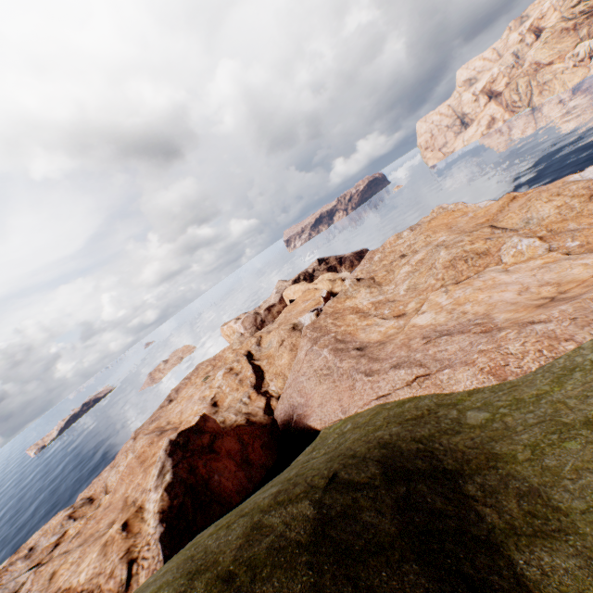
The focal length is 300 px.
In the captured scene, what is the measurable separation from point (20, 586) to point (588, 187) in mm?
55299

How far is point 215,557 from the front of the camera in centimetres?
870

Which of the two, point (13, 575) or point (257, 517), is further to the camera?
point (13, 575)

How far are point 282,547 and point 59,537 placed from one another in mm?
37849

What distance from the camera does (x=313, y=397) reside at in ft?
103

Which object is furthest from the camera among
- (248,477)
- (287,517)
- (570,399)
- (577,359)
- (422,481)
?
(248,477)

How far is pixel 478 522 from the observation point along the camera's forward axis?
29.2 feet

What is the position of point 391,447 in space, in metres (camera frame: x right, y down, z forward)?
(4.53, 7.23, 14.16)

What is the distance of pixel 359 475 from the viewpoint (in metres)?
11.8

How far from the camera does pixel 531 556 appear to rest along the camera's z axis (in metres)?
7.68

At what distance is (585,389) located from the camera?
518 inches

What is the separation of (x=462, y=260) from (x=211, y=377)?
167 ft

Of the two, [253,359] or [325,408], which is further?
[253,359]

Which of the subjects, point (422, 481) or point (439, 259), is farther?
point (439, 259)

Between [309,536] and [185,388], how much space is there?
214 ft

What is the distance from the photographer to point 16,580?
18.8 m

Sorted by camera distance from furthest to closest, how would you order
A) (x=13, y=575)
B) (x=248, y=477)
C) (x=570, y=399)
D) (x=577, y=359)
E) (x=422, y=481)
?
(x=13, y=575)
(x=248, y=477)
(x=577, y=359)
(x=570, y=399)
(x=422, y=481)

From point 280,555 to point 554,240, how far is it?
31781 millimetres

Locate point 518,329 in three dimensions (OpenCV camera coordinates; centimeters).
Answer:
(1379, 204, 1842)

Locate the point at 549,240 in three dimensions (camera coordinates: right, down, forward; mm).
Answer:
(22462, -4969, 26281)

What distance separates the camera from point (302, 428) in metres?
29.4

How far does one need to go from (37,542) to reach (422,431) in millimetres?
43206

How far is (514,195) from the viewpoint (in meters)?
40.7
